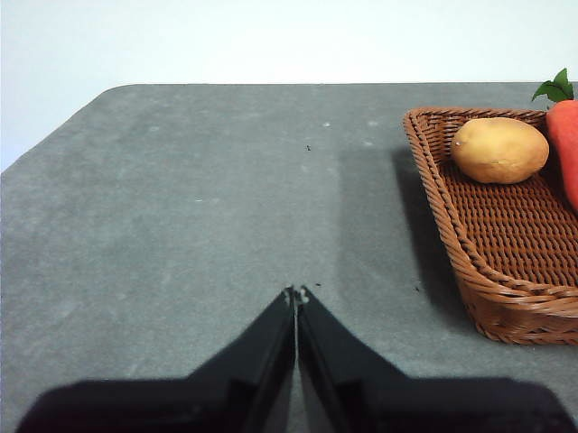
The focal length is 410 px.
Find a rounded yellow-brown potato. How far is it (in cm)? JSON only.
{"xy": [494, 149], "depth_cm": 36.3}
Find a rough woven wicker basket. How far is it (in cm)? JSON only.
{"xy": [508, 236], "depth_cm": 32.9}
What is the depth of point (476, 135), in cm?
37.1
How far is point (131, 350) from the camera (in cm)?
25.4
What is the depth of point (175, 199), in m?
0.40
